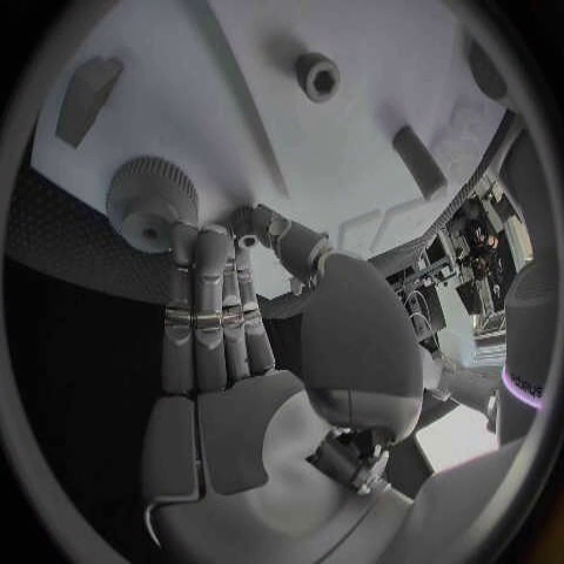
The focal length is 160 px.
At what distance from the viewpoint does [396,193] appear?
0.13 m

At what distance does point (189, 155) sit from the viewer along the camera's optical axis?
68mm

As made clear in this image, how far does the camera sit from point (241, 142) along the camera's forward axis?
0.237 ft

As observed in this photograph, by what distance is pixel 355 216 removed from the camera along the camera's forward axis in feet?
0.52

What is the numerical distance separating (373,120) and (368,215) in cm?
10.7

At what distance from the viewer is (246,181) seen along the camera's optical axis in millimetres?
95

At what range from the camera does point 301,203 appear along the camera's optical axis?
4.93 inches

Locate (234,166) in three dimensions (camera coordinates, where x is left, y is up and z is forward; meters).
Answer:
(0.026, 0.055, 0.083)

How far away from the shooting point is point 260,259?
0.19m

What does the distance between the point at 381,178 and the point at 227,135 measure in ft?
0.41

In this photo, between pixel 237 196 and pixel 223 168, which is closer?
pixel 223 168

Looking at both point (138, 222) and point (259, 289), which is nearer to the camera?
point (138, 222)

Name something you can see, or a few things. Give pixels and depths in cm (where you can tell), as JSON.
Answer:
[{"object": "hollow cylinder", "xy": [317, 76]}, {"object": "short bar", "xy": [417, 159]}, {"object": "board", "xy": [212, 107]}, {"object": "round knurled knob", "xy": [146, 199], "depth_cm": 6.0}]

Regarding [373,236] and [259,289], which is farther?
[259,289]

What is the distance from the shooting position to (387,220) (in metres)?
0.17

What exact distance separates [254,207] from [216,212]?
0.03m

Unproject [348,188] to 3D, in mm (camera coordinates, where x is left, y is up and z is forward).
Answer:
(-60, 63, 118)

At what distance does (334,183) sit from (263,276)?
0.499 ft
